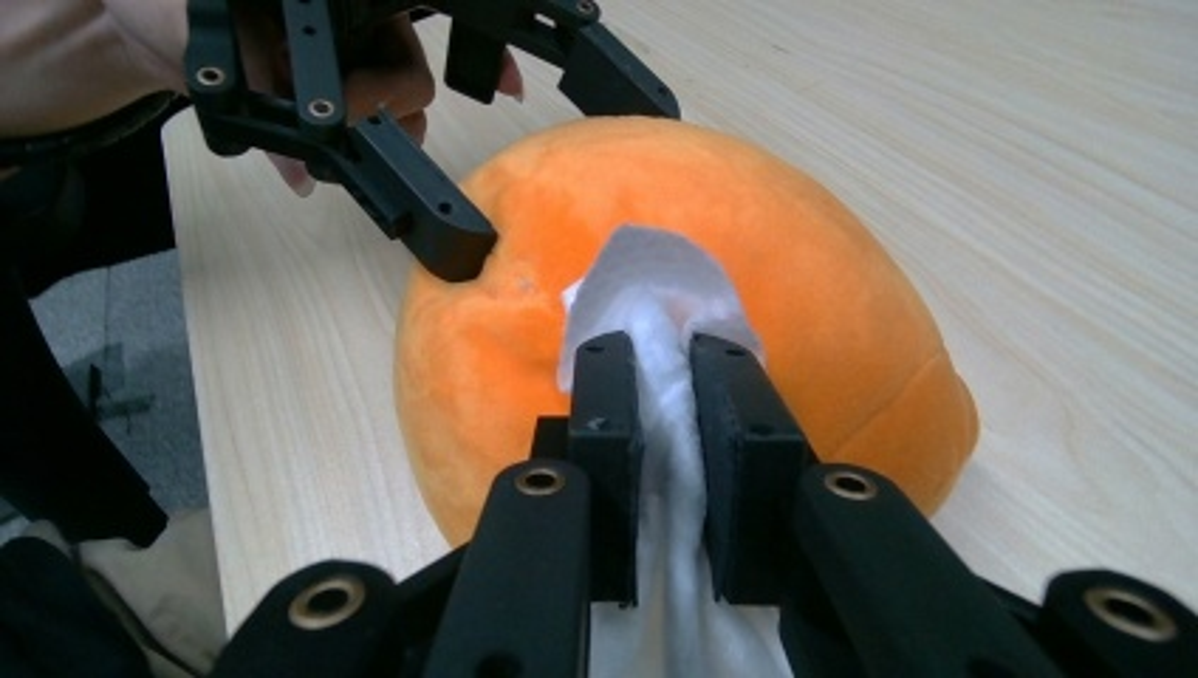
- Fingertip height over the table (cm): 8.7
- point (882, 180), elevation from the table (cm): 0.0
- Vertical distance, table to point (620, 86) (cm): 8.8
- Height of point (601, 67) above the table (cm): 9.2
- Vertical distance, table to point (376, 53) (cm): 9.7
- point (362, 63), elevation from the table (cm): 9.7
